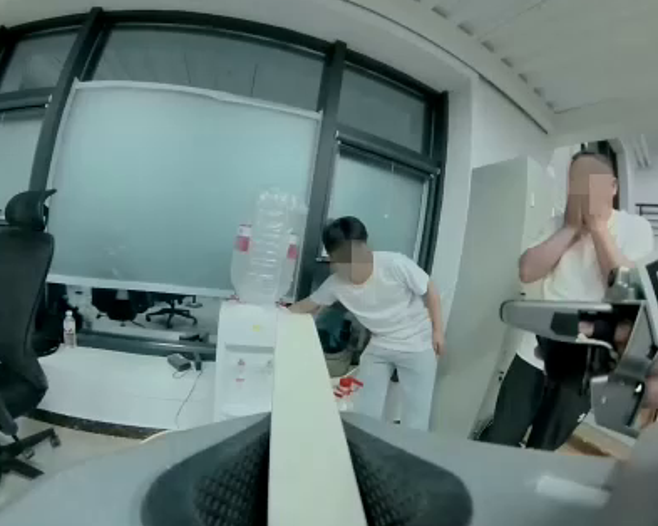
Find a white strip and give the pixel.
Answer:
(300, 421)

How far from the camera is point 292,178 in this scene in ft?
4.997

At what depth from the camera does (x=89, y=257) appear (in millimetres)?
1103

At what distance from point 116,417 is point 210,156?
1553 millimetres

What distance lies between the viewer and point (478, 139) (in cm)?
161.9

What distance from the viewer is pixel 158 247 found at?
1.263 metres

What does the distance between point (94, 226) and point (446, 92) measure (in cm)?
266.0

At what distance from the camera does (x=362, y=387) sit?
50.05 inches

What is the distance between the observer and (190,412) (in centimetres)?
105.1

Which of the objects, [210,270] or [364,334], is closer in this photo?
[210,270]

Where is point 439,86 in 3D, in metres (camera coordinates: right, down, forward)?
(0.896, -1.414, 1.770)

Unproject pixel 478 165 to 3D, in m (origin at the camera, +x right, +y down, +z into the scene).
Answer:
(1.041, -0.694, 1.623)

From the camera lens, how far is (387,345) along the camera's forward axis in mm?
1253

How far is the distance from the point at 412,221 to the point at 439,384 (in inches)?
45.69

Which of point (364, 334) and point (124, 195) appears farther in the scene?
point (364, 334)

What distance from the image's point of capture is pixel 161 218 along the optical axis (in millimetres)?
1258

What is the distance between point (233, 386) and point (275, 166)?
4.048 feet

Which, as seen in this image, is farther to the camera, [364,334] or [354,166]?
[364,334]
